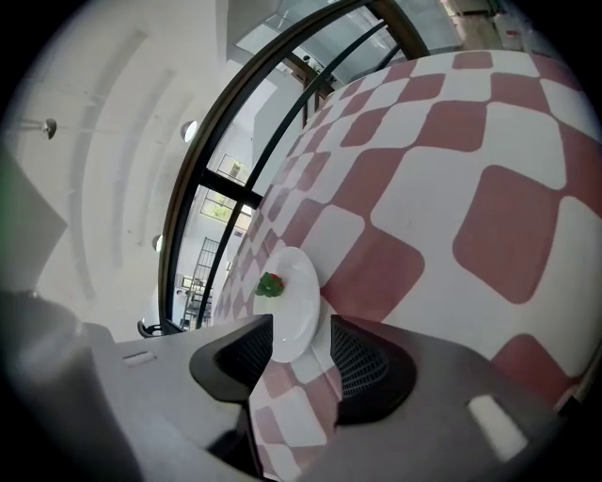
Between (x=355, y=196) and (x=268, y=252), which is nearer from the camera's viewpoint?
(x=355, y=196)

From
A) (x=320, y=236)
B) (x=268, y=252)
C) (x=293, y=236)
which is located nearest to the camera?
(x=320, y=236)

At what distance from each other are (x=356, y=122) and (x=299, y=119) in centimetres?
204.8

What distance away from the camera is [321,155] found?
0.238m

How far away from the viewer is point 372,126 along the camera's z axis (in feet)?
0.512

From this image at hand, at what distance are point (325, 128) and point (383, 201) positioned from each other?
0.261m

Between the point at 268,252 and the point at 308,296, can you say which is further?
the point at 268,252

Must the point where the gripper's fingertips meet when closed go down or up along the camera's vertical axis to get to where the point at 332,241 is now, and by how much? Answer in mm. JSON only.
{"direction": "up", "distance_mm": 55}

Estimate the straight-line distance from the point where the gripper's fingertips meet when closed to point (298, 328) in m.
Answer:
0.061

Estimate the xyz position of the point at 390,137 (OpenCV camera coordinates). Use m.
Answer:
(0.104, -0.123, 0.127)

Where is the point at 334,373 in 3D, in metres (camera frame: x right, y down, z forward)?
(0.029, 0.116, 0.100)

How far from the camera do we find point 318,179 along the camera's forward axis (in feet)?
0.719

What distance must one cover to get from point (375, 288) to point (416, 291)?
0.031 m

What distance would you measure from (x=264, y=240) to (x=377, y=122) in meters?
0.298

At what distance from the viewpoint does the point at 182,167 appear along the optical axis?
13.62 inches

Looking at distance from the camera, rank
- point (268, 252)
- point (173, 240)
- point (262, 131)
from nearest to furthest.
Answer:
point (268, 252) < point (173, 240) < point (262, 131)

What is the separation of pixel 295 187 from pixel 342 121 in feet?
0.531

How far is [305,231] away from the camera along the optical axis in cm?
20.4

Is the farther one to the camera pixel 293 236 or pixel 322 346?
pixel 293 236

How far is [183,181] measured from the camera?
0.365 meters

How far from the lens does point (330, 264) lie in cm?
14.9

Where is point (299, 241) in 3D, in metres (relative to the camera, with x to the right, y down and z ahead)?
(-0.003, -0.003, 0.206)

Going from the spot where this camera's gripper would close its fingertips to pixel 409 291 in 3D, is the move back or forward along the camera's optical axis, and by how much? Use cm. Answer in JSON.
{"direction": "back", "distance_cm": 2.4}

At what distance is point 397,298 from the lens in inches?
3.46

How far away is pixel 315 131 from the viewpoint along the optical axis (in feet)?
0.984

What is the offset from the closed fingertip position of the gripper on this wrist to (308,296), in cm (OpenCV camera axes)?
(1.5, 0.5, 4.6)

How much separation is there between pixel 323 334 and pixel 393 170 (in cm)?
17.6
